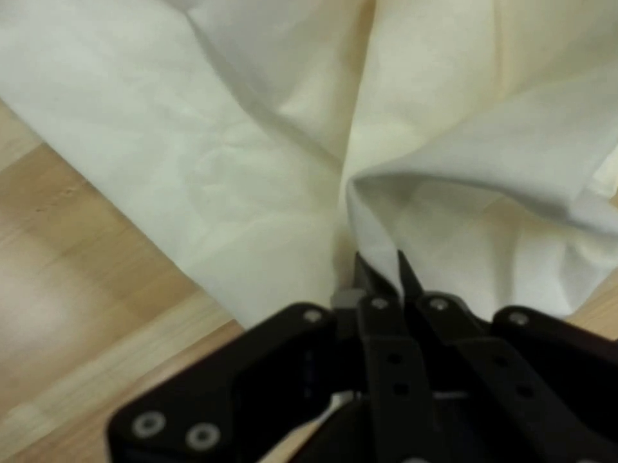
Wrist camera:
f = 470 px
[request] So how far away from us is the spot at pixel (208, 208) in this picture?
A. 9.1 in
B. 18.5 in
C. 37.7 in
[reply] A
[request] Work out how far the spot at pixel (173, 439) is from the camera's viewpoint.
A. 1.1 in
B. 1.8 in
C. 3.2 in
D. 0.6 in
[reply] C
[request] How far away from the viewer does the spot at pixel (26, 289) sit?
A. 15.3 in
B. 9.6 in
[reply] B
